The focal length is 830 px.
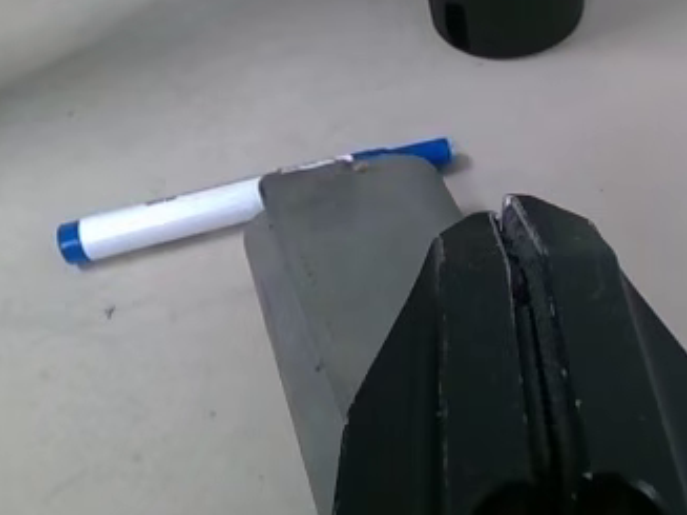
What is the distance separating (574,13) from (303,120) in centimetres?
10.6

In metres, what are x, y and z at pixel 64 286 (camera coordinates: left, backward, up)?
(0.086, -0.266, -0.009)

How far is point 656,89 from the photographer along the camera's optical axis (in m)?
0.270

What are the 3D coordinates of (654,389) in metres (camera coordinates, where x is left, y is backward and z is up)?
(-0.024, -0.064, -0.010)

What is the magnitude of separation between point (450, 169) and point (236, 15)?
131mm

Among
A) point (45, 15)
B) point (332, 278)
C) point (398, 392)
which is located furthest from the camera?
point (45, 15)

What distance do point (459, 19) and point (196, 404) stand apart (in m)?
0.160

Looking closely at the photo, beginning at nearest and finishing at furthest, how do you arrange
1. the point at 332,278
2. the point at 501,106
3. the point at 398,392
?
the point at 398,392
the point at 332,278
the point at 501,106

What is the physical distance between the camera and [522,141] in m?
0.268

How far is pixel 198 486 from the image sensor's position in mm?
214

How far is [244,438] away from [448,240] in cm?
14.9

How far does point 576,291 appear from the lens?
0.236 ft

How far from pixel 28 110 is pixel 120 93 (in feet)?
0.122

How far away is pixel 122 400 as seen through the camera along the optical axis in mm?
235

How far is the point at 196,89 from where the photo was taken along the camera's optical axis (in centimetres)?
31.7

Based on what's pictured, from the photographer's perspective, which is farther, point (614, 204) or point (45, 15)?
point (45, 15)

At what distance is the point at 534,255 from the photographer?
0.079m

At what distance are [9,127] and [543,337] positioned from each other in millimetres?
297

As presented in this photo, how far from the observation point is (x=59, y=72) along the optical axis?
1.117 ft

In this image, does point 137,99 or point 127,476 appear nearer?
point 127,476

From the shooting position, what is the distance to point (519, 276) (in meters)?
0.077

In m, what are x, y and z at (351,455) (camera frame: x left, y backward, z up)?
(-0.001, -0.065, -0.015)
